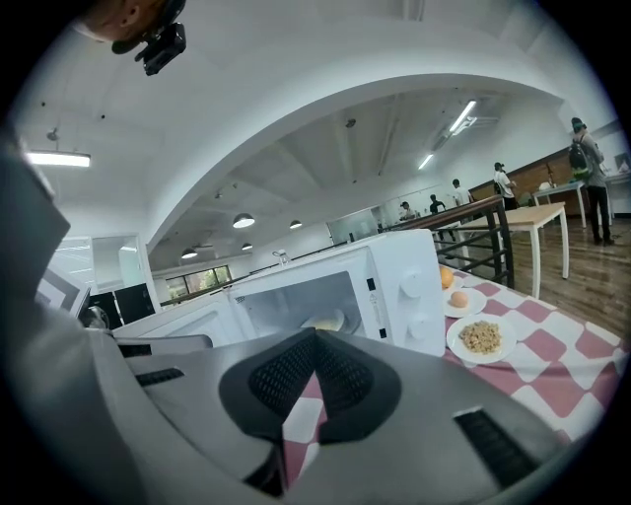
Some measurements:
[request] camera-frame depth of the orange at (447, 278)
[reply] approx. 40.6 centimetres
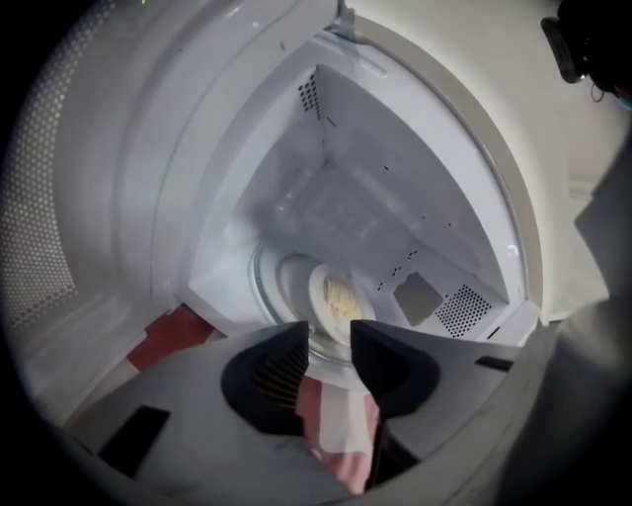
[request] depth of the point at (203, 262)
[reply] approx. 9.8 centimetres
